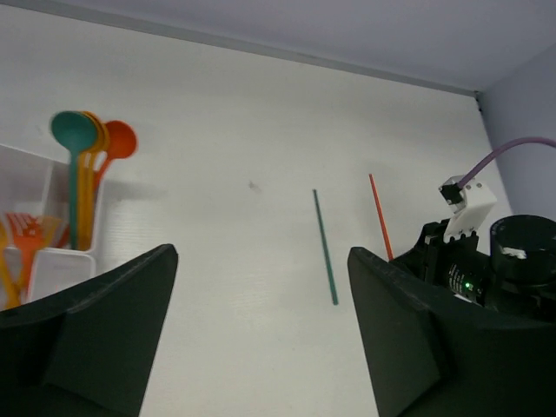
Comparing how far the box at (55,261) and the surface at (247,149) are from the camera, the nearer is the box at (55,261).
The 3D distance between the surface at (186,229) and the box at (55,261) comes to 0.166 m.
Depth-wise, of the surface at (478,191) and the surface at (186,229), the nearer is the surface at (478,191).
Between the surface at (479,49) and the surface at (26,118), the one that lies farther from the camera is the surface at (479,49).
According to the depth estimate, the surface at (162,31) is 0.551 m from the camera.
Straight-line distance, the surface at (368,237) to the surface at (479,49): 0.496 m.
